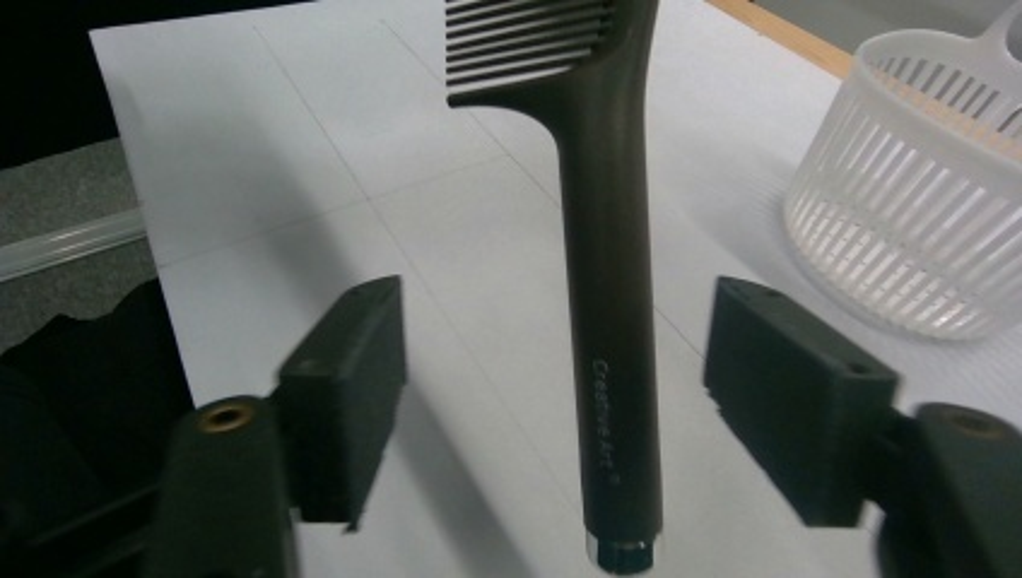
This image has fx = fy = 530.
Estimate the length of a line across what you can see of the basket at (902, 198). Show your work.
Actual span: about 14.8 cm
Edge pixels: (902, 32), (902, 326)
Apparent span = 326 - 32 = 294 px
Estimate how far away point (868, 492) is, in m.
0.069
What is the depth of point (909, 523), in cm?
6.1
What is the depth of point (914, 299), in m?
0.243
